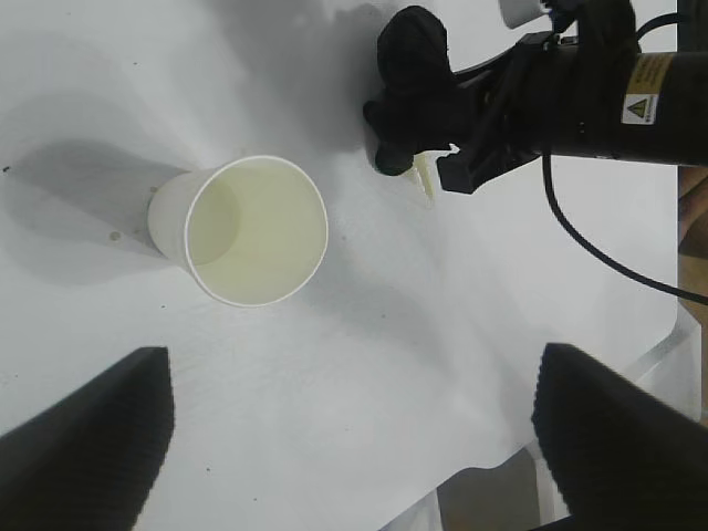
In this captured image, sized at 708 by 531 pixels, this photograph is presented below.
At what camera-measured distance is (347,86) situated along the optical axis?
1.209 feet

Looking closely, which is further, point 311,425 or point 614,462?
point 311,425

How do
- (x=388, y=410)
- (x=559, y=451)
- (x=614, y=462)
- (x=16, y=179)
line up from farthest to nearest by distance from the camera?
(x=388, y=410), (x=16, y=179), (x=559, y=451), (x=614, y=462)

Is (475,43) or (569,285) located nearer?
(475,43)

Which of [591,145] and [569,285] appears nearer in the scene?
[591,145]

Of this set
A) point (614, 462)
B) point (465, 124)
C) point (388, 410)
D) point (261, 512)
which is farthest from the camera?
point (388, 410)

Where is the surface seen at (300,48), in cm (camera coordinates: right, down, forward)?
(-3.6, -12.1, 34.4)

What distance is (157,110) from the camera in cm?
29.6

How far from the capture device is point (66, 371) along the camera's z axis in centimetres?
28.5

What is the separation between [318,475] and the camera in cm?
39.5

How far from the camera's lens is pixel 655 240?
2.177 feet

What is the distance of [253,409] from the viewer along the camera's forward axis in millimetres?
356

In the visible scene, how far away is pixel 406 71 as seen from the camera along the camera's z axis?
335 mm

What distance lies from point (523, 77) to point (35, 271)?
252 mm

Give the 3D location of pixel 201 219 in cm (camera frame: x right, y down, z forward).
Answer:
(-8.7, -1.7, 31.4)

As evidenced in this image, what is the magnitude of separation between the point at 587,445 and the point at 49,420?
0.292 feet

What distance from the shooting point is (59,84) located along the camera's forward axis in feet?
0.88

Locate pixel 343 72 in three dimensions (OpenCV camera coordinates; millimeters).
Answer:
(-11, -113, 365)

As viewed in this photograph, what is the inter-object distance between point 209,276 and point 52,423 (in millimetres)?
204

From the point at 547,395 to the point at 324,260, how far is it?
10.46 inches

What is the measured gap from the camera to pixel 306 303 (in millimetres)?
371

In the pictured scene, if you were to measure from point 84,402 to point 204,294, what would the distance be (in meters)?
0.24

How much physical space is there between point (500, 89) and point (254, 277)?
0.15 metres
